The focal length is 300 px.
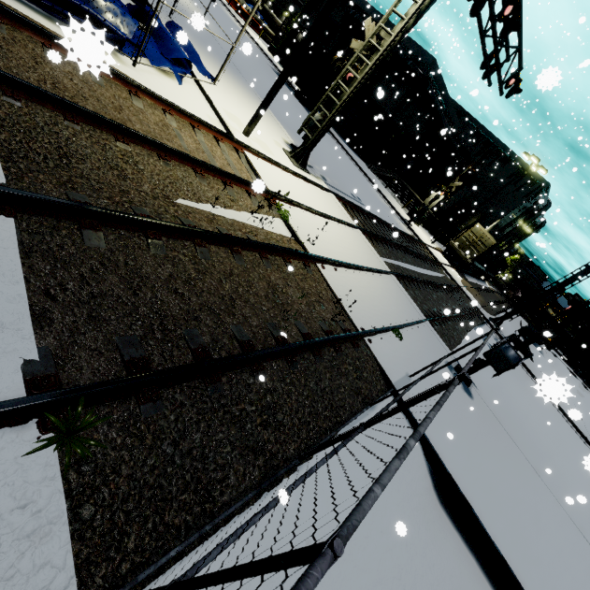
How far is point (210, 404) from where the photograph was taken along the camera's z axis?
3.07 meters

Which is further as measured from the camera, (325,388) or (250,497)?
(325,388)

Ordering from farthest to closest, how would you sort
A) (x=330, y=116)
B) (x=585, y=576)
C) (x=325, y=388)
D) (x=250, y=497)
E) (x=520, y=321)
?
1. (x=520, y=321)
2. (x=330, y=116)
3. (x=585, y=576)
4. (x=325, y=388)
5. (x=250, y=497)

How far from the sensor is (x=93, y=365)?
2575 mm

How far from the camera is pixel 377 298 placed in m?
8.53

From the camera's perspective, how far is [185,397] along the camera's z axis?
293cm

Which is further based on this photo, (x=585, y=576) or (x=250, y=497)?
(x=585, y=576)

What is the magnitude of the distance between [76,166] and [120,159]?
2.55 feet

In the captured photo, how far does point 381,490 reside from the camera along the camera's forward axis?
109 centimetres

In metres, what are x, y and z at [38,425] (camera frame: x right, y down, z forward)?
(-1.75, 0.90, 2.05)

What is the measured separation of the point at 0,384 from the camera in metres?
2.07

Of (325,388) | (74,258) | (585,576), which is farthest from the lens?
(585,576)

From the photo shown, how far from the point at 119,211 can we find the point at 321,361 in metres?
3.50

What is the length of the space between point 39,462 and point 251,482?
1764mm

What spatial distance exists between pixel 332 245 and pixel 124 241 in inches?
239

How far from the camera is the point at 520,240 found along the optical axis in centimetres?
7145

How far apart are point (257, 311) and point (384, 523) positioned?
329 cm

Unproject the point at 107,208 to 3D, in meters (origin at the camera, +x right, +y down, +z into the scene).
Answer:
(-2.38, -1.10, 3.83)

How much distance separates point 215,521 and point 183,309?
2156 mm

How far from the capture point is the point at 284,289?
5.53m

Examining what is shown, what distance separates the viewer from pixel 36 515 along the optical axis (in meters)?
1.83

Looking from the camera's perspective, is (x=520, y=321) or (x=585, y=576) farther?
(x=520, y=321)

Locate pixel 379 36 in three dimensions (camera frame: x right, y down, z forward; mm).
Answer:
(8735, -26677, 31047)
